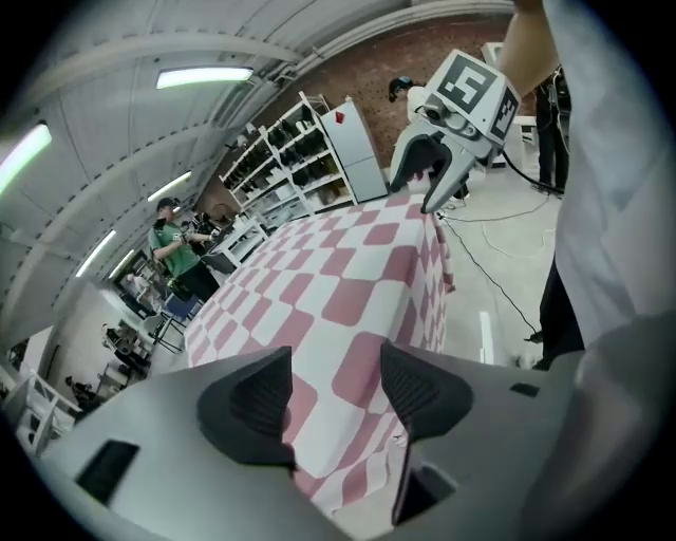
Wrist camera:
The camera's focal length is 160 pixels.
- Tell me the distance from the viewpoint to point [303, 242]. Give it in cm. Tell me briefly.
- I'd estimate 50.8 cm.
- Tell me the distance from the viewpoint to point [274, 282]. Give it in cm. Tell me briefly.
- I'd estimate 40.1 cm.
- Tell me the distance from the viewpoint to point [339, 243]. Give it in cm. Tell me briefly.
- I'd estimate 39.7 cm.
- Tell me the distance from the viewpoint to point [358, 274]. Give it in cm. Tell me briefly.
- I'd estimate 28.5 cm.
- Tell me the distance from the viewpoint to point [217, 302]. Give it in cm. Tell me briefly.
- I'd estimate 49.6 cm.
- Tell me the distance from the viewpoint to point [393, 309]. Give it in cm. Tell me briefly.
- I'd estimate 20.5 cm.
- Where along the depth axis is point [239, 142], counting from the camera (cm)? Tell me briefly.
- 239.1 cm, roughly.
